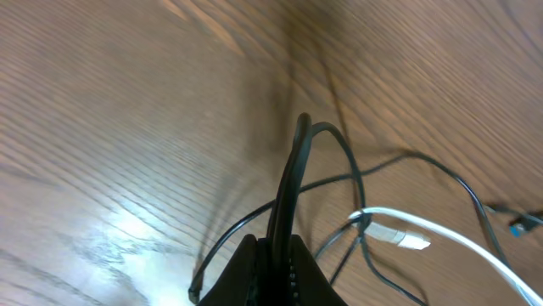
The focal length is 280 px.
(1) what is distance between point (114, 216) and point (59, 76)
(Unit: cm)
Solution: 12.8
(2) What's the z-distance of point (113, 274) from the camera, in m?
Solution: 0.246
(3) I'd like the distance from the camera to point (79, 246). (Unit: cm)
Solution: 23.9
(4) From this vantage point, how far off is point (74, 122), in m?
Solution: 0.235
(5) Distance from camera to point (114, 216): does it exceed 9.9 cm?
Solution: Yes
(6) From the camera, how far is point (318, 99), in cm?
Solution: 28.1
